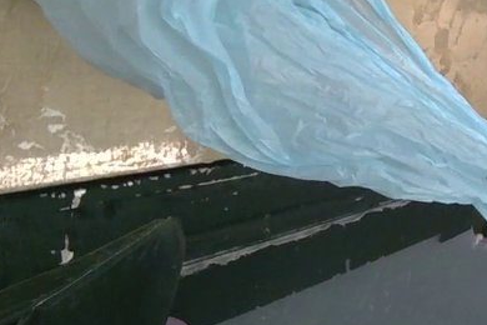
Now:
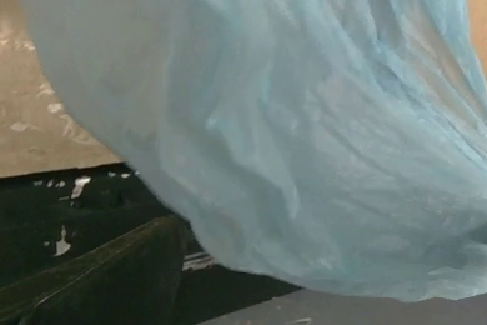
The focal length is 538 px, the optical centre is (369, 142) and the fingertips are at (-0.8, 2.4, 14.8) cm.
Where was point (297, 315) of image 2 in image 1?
out of view
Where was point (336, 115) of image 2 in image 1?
[261, 26]
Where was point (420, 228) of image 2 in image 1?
[346, 117]
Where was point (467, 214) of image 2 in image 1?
[390, 113]
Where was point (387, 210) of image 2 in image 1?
[314, 100]
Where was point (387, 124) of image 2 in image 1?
[306, 37]
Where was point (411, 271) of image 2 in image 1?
[340, 157]
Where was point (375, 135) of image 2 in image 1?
[297, 44]
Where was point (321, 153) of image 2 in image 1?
[252, 52]
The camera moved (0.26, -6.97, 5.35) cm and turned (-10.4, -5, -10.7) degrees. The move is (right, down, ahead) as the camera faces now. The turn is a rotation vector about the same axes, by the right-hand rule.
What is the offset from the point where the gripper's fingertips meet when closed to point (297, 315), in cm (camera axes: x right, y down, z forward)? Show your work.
Same point in image 1: out of view, so can't triangulate
Estimated depth ≈ 38.2 cm
Right of the camera = (x − centre x) × depth / focal length = (297 − 369) × 38.2 / 538 = -5.1 cm
Down from the camera = (y − centre y) × depth / focal length = (315 − 142) × 38.2 / 538 = 12.3 cm
Offset = (right, down, depth) − fingertips = (-5.1, 12.3, 38.2) − (-0.8, 2.4, 14.8) = (-4.3, 9.9, 23.4) cm
Would closing now pinch that exact spot? no
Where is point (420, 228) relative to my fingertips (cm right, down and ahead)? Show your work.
Same point in image 1: (346, 117)
Lens distortion: small
With the camera's turn undone = (346, 117) rotated by (10.4, 5, 10.7) degrees = (407, 18)
Disparity in y = 18 − 228 = -210 px
Pixels from centre = 18 − 142 = -124 px
Depth = (focal length × move down − pixels from centre × move ahead) / disparity = (538 × (-6.97) − (-124) × 5.35) / (-210) = (-3749.86 − (-663.4)) / (-210) = -3086.46 / (-210) = 14.7 cm
Right of the camera = (x − centre x) × depth / focal length = (420 − 369) × 14.7 / 538 = 1.4 cm
Down from the camera = (y − centre y) × depth / focal length = (228 − 142) × 14.7 / 538 = 2.3 cm
Offset = (right, down, depth) − fingertips = (1.4, 2.3, 14.7) − (-0.8, 2.4, 14.8) = (2.2, -0.1, -0.1) cm
Would closing now pinch that exact spot? maybe
